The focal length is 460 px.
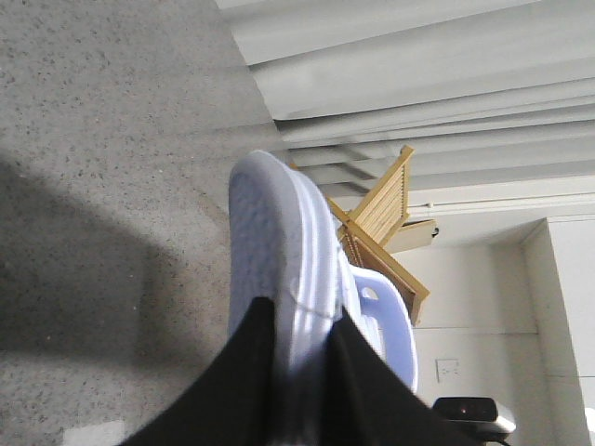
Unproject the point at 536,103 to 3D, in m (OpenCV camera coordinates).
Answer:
(0.517, -0.218, 1.003)

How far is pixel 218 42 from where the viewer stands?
2.077 feet

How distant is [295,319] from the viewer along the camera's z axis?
0.092 metres

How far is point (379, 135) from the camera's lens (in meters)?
1.140

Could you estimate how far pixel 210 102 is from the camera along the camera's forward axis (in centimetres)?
58.8

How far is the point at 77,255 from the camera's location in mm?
319

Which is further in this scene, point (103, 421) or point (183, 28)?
point (183, 28)

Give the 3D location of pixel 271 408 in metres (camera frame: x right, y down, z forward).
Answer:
(-0.005, 0.039, 0.087)

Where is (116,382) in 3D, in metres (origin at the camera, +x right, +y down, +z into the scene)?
(-0.140, 0.137, 0.355)

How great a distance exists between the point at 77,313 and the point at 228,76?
0.437 metres

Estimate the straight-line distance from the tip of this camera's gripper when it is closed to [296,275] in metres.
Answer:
0.027

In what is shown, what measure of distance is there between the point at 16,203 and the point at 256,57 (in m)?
0.542

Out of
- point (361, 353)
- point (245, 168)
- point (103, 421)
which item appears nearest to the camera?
point (361, 353)

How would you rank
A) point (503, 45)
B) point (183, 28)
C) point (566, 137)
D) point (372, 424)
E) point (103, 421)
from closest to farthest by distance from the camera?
point (372, 424), point (103, 421), point (183, 28), point (503, 45), point (566, 137)

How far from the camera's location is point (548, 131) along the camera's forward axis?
3.902 ft

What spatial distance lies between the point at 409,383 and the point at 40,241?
233 millimetres

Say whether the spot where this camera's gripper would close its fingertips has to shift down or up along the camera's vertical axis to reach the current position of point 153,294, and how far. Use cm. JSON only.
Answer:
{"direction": "down", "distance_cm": 4.9}

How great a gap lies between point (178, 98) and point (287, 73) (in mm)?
340

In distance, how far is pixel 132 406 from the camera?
0.375 metres

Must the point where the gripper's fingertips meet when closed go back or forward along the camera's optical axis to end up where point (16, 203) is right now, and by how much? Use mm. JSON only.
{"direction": "forward", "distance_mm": 154}

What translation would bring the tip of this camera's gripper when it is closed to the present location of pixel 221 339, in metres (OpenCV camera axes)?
(-0.096, 0.137, 0.461)

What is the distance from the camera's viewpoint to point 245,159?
133 millimetres

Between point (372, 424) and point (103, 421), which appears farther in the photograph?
point (103, 421)

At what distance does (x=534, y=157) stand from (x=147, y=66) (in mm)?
1198

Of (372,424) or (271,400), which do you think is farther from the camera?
(271,400)

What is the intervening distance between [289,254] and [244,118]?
65.5 centimetres

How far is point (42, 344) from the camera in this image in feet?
0.929
